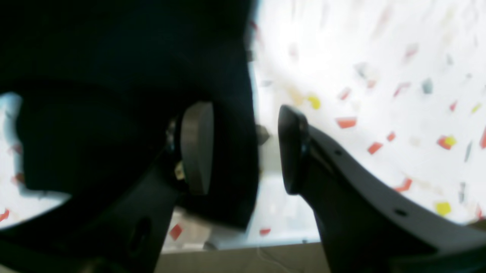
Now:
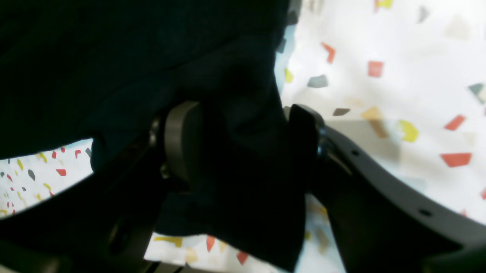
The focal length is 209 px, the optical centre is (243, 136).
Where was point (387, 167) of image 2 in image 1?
hidden
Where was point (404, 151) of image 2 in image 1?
[322, 123]
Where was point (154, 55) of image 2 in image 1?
[94, 20]
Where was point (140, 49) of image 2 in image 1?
[77, 11]
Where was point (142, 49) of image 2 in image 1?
[80, 12]
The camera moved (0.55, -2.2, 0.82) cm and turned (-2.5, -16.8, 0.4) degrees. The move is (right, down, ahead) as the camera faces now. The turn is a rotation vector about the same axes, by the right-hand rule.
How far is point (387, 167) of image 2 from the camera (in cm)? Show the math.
Match in image 1: hidden, so can't triangulate
Estimated depth ≈ 11.2 cm
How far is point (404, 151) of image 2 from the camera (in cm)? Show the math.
Match in image 1: (322, 123)
Lens distortion: small
Corrected for the turn = (322, 123) rotated by (2.5, 16.8, -0.4) degrees = (404, 110)
Parallax in y = 110 - 151 = -41 px
Pixels from centre = 110 - 136 = -26 px
Depth = (focal length * move down - pixels from centre * move ahead) / parallax = (209 * (-2.2) - (-26) * 0.82) / (-41) = (-459.8 - (-21.32)) / (-41) = -438.48 / (-41) = 10.7 cm
